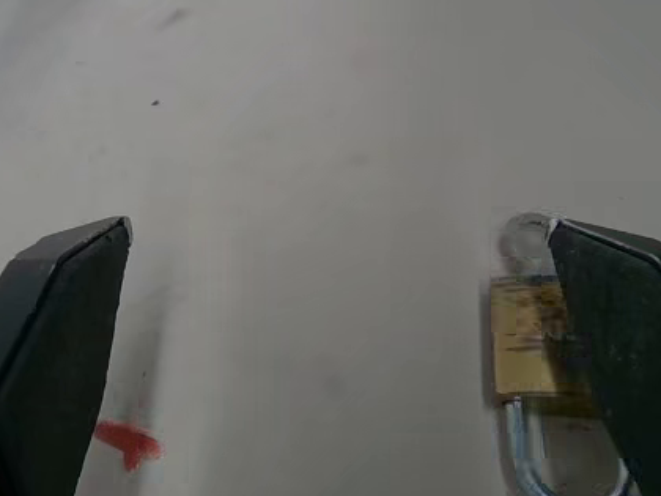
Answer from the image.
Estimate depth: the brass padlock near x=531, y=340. 10.9 cm.
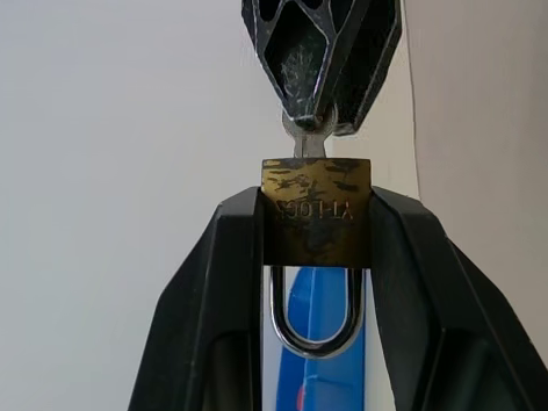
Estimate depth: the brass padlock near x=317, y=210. 9.1 cm.
